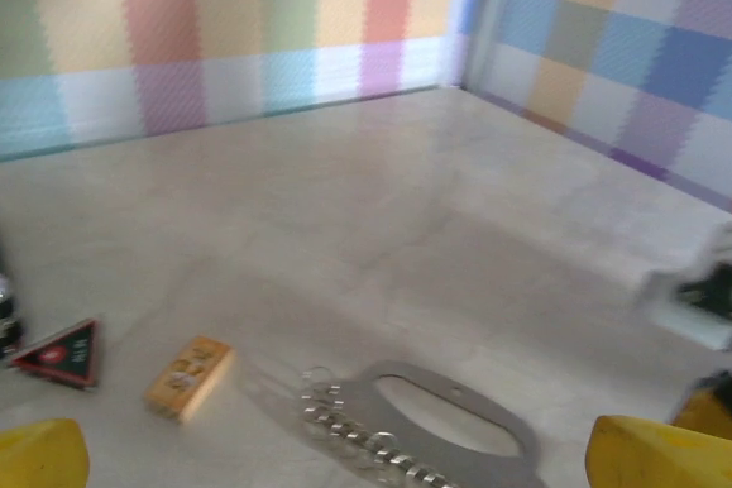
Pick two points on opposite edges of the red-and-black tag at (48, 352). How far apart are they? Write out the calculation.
Physical size: about 4.9 cm
Opposite edges: (22, 351), (95, 354)
Size in pixels = sqrt((95 - 22)^2 + (354 - 351)^2) = 73 px
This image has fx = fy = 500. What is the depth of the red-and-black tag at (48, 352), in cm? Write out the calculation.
Distance = focal length * physical size / size in pixels = 500 * 4.9 / 73 = 33.6 cm
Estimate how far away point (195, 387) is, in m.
0.313
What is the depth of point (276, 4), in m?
0.659
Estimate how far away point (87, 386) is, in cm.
31.9
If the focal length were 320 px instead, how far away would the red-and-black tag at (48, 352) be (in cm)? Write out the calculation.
Distance = focal length * physical size / size in pixels = 320 * 4.9 / 73 = 21.5 cm
